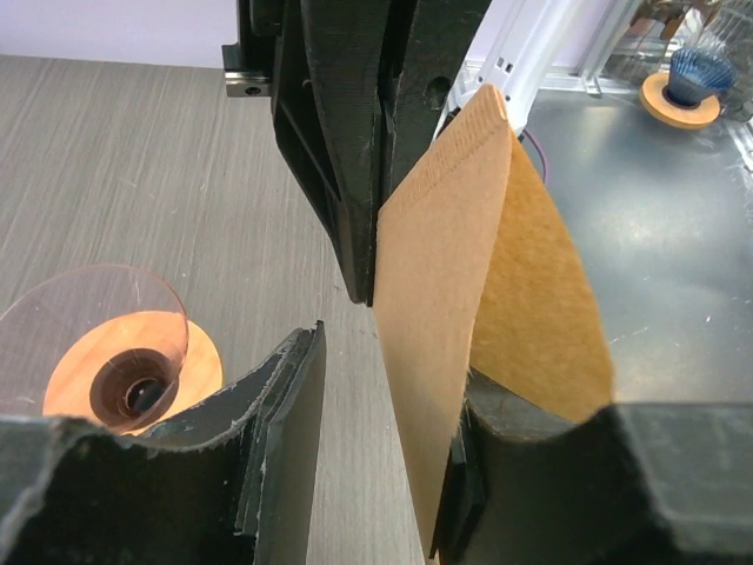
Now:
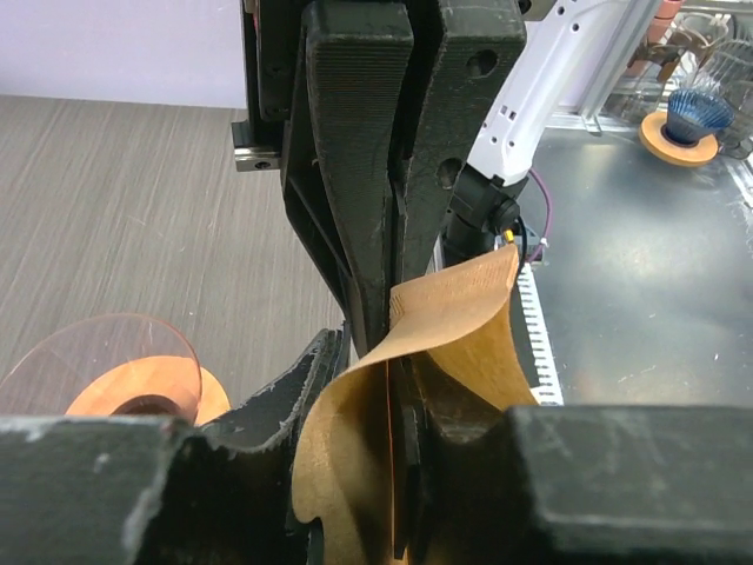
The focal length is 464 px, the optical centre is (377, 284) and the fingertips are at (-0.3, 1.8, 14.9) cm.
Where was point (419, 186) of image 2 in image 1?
[408, 105]
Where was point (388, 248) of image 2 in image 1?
[377, 169]
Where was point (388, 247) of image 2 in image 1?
[377, 168]
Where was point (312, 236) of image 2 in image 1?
[301, 159]
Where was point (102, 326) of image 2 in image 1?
[92, 281]
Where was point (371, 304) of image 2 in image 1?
[358, 225]
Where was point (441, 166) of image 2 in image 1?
[430, 86]
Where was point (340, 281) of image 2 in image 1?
[329, 209]
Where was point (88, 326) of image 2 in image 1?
[77, 280]
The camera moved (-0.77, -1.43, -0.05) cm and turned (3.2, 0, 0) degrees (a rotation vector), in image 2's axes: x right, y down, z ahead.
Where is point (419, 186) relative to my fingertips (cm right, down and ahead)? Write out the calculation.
Match in image 1: (408, 105)
Lens distortion: small
Without the rotation = (408, 105) rotated by (-3.2, 0, 0) degrees = (407, 134)
Parallax in y = 134 - 186 = -52 px
Pixels from centre = 134 - 284 = -150 px
Depth = (focal length * move down - pixels from centre * move ahead) / parallax = (464 * (-1.43) - (-150) * (-0.05)) / (-52) = (-663.52 - 7.5) / (-52) = -671.02 / (-52) = 12.9 cm
Right of the camera = (x - centre x) * depth / focal length = (419 - 377) * 12.9 / 464 = 1.2 cm
Down from the camera = (y - centre y) * depth / focal length = (186 - 284) * 12.9 / 464 = -2.7 cm
From the fingertips = (right, down, depth) - fingertips = (1.2, -2.7, 12.9) - (-0.3, 1.8, 14.9) = (1.5, -4.5, -2.0) cm
Between the fingers? no
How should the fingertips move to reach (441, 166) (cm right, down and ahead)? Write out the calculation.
Match in image 1: (430, 86)
Lens distortion: small
Without the rotation = (430, 86) rotated by (-3.2, 0, 0) degrees = (429, 116)
Parallax in y = 116 - 166 = -50 px
Pixels from centre = 116 - 284 = -168 px
Depth = (focal length * move down - pixels from centre * move ahead) / parallax = (464 * (-1.43) - (-168) * (-0.05)) / (-50) = (-663.52 - 8.4) / (-50) = -671.92 / (-50) = 13.4 cm
Right of the camera = (x - centre x) * depth / focal length = (441 - 377) * 13.4 / 464 = 1.8 cm
Down from the camera = (y - centre y) * depth / focal length = (166 - 284) * 13.4 / 464 = -3.4 cm
From the fingertips = (right, down, depth) - fingertips = (1.8, -3.4, 13.4) - (-0.3, 1.8, 14.9) = (2.1, -5.2, -1.5) cm
Between the fingers? no
